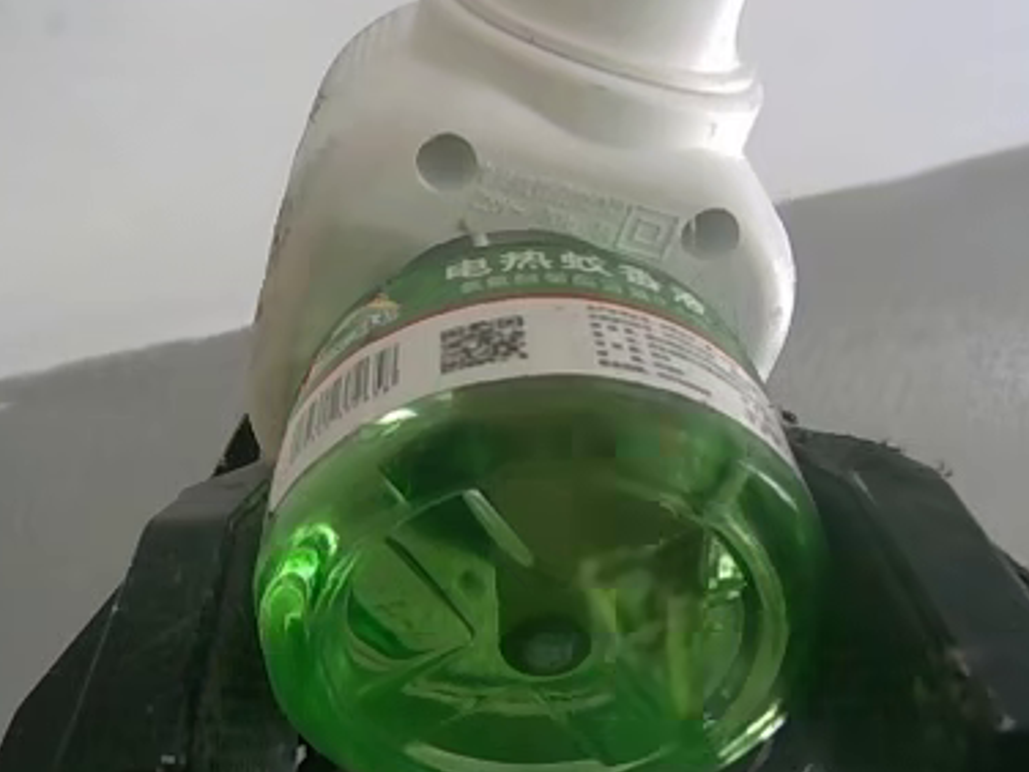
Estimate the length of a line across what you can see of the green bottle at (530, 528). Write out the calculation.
Physical size: about 3.8 cm
Edges: (266, 528), (819, 528)
Size in the image = 819 - 266 = 553 px
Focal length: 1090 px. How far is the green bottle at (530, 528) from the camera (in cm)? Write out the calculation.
Depth = focal length * physical size / size in the image = 1090 * 3.8 / 553 = 7.5 cm
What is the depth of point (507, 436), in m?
0.070
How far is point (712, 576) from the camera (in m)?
0.077
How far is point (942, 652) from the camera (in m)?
0.064
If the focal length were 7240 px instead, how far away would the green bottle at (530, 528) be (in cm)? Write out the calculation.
Depth = focal length * physical size / size in the image = 7240 * 3.8 / 553 = 49.8 cm
